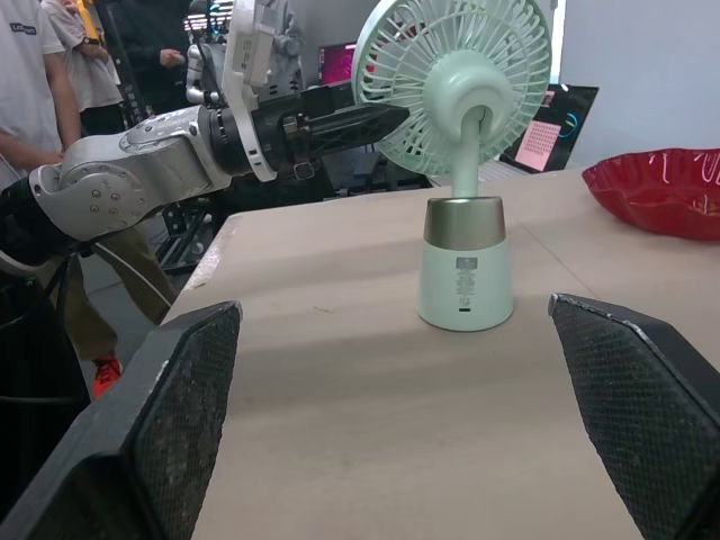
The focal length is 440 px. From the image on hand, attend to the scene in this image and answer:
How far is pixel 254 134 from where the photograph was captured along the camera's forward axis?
0.28 metres

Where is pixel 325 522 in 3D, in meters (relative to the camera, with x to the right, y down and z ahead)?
(-0.018, 0.126, 0.218)

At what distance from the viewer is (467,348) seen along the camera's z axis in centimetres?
33.7

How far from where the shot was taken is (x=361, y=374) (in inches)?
12.61

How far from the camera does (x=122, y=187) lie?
11.00 inches

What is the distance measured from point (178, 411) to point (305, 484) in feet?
0.64

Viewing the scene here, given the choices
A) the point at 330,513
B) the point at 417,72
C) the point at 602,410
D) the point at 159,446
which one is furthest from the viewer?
the point at 417,72

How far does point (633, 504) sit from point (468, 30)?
28.8cm

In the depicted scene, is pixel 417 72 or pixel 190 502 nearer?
pixel 190 502

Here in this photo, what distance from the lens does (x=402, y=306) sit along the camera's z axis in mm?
397

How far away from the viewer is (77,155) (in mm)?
286

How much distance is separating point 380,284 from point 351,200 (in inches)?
11.80

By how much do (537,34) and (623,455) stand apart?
0.30 meters

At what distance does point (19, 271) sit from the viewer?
293 millimetres

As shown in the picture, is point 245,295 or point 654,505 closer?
point 654,505

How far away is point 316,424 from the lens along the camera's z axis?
277 mm

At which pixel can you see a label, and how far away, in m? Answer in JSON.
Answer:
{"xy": [466, 279], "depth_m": 0.329}

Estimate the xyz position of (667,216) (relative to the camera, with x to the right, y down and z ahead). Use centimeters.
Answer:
(30.1, -5.2, 43.2)
